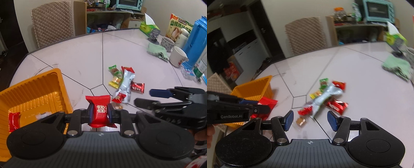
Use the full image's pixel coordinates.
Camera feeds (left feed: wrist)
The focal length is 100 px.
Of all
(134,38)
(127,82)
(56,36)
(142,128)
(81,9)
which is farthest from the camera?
(56,36)

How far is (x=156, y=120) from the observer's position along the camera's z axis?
7.2 centimetres

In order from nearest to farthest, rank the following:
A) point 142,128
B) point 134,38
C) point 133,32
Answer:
point 142,128, point 134,38, point 133,32

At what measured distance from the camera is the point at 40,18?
2.198ft

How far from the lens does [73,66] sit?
348 mm

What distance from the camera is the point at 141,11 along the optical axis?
1.046 meters

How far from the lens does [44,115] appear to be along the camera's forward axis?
205 millimetres

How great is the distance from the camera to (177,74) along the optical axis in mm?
367

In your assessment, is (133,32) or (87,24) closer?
(133,32)

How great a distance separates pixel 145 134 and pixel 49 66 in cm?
38.6

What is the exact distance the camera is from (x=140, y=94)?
0.291 metres

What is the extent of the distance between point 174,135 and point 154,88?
11.74 inches

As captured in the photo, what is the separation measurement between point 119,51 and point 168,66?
0.862 ft

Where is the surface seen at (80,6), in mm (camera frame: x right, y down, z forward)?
(-213, -781, 767)

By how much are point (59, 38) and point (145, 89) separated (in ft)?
3.404

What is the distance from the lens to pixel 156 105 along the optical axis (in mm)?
135

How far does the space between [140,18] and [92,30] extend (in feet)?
2.541

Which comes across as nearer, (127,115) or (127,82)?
(127,115)

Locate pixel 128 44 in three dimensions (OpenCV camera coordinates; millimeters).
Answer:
(146, -197, 472)

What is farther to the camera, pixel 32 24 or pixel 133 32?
pixel 32 24

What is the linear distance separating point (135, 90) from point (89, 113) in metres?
0.229

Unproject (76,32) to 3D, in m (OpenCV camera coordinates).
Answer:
(-0.330, -0.668, 1.152)

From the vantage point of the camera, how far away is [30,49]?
40.62 inches
